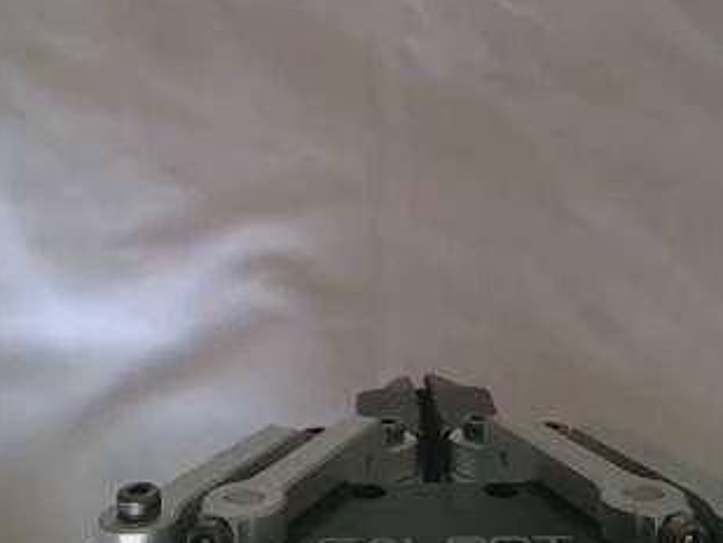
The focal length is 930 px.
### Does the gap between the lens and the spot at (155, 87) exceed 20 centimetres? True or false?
True

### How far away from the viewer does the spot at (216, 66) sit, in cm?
About 37.4 centimetres.

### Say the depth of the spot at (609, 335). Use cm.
Estimated at 35.9 centimetres.

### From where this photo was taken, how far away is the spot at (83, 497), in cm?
It's roughly 23.1 centimetres from the lens.

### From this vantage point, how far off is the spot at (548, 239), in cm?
38.7 centimetres, roughly.

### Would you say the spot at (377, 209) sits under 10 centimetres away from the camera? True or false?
False

